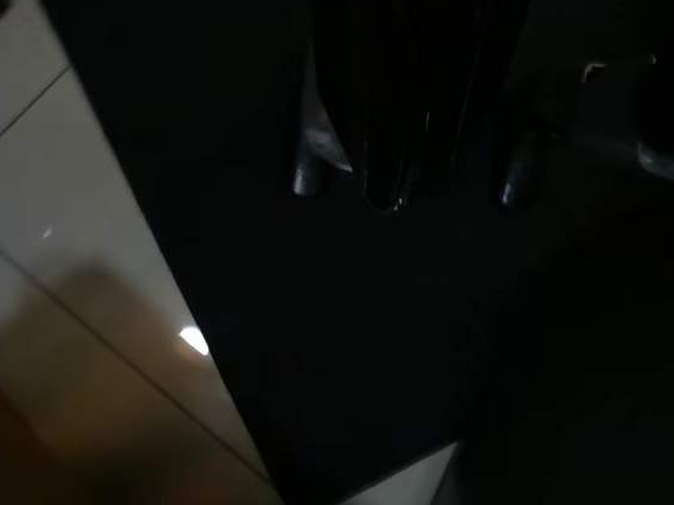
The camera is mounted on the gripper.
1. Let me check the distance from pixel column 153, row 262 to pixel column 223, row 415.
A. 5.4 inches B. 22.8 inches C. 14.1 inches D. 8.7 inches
D.
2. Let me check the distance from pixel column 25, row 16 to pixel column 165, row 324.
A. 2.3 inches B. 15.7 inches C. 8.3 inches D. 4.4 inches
B.
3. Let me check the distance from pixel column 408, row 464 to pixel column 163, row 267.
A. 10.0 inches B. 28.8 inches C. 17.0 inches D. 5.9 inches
C.
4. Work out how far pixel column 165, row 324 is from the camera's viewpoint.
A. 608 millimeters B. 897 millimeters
A.
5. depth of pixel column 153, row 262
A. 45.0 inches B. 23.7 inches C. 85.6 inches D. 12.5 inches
B.
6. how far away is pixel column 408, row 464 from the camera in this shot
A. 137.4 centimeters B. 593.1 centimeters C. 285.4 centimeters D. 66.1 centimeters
D.
